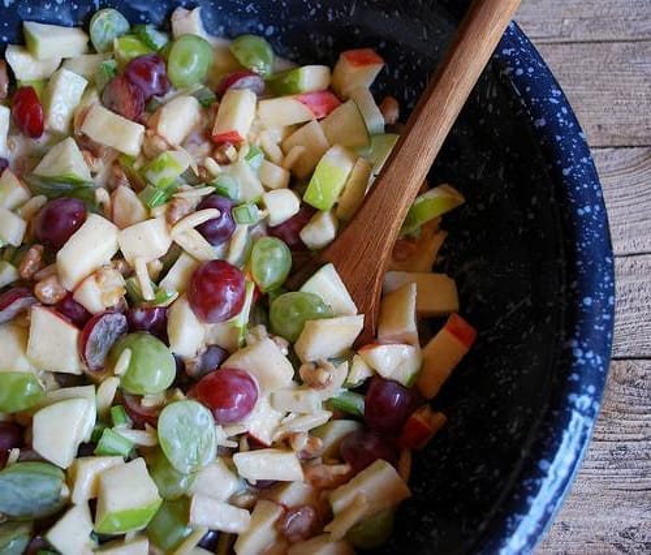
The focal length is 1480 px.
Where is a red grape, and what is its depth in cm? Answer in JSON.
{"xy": [228, 394], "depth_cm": 43.2}
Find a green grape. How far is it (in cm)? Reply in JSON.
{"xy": [186, 435], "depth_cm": 43.0}
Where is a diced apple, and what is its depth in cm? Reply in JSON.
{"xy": [444, 355], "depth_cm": 45.7}
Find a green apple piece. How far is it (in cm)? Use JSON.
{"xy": [125, 499], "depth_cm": 42.3}
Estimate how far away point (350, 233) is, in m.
0.458
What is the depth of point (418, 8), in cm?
47.6
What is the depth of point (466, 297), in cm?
46.9
